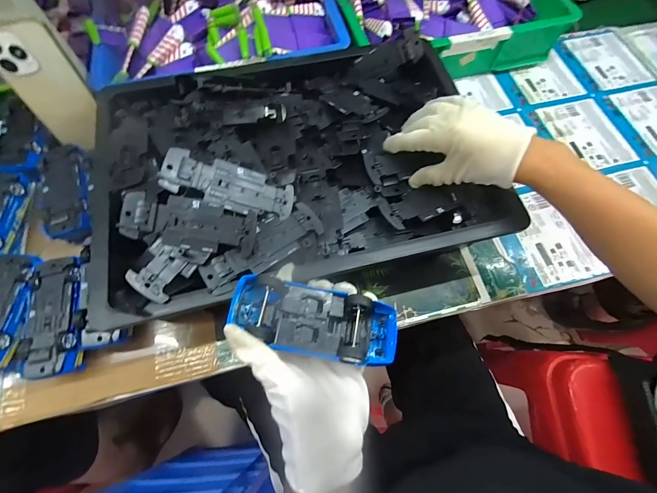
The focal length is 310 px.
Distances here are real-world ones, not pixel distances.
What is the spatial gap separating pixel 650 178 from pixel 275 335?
59.7 centimetres

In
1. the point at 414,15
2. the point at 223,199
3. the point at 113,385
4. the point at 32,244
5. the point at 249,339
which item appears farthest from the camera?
the point at 414,15

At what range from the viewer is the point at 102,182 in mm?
341

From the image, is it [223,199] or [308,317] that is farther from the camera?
[223,199]

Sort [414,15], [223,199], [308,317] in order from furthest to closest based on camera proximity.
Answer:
[414,15]
[223,199]
[308,317]

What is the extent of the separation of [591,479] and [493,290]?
8.26 inches

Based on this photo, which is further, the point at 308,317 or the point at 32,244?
the point at 32,244

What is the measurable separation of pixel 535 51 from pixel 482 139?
0.423 meters

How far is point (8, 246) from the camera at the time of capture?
0.385 m

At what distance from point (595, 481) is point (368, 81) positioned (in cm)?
48.1

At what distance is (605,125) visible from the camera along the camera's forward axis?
503mm

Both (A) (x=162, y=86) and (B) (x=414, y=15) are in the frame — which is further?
(B) (x=414, y=15)

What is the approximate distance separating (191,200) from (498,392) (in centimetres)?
59.0

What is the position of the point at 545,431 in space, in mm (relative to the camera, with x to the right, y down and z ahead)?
(411, 351, 578)

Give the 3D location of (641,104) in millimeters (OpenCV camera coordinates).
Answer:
(549, -248, 535)

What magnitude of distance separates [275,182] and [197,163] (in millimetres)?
80

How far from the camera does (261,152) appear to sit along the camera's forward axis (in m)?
0.354

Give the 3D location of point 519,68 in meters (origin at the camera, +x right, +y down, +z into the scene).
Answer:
(0.352, -0.327, 0.561)

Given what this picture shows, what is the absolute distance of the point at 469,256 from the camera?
412 mm

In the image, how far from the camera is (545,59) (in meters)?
0.554

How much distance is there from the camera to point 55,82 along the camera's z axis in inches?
15.21

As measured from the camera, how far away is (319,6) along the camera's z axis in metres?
0.488

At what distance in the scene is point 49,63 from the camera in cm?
37.1
